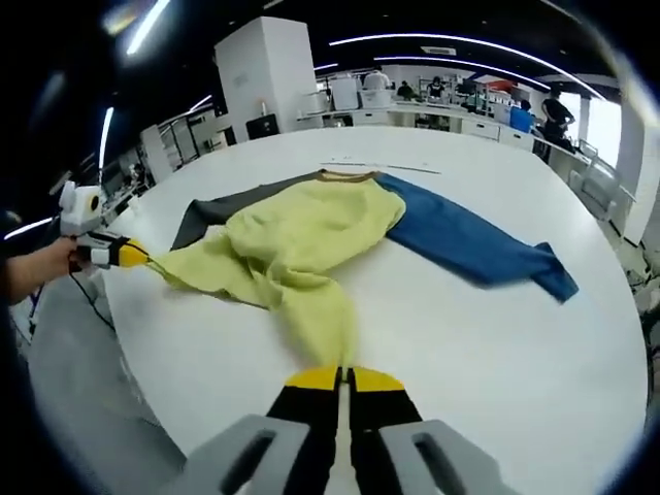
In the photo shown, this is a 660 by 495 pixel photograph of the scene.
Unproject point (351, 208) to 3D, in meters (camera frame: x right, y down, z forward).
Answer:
(0.015, -0.074, 0.280)

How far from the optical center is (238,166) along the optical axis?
26.84 inches

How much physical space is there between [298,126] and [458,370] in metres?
3.035

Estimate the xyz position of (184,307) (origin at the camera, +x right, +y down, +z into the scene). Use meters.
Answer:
(-0.191, 0.053, 0.214)

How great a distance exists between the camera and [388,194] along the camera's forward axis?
0.297 m

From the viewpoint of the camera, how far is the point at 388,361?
0.493 ft

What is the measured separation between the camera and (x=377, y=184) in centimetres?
35.5

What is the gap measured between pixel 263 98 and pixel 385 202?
2.839 meters

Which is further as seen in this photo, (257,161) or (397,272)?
(257,161)

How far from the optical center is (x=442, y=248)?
224mm

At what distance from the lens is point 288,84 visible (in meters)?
2.012

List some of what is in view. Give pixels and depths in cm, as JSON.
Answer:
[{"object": "blue sleeve", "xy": [475, 241], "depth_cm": 22.5}]

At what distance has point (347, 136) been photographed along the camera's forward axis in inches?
29.86

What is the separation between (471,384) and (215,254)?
31.4 centimetres

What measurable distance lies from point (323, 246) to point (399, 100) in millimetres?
5663

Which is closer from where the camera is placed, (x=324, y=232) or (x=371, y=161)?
(x=324, y=232)

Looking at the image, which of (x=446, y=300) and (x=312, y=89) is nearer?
(x=446, y=300)

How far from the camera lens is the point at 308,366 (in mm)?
153
